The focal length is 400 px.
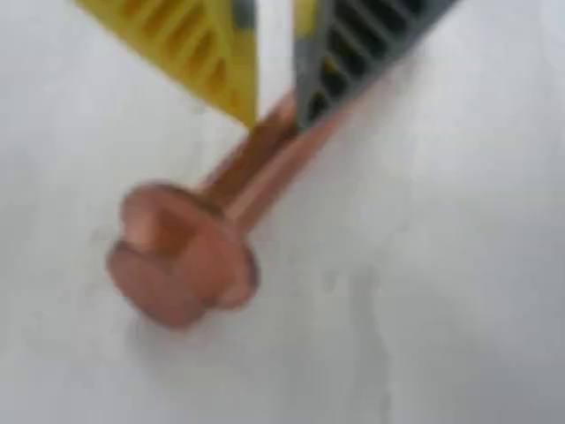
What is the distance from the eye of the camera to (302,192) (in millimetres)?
124

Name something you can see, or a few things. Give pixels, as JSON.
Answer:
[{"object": "copper bolt", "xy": [186, 256]}]
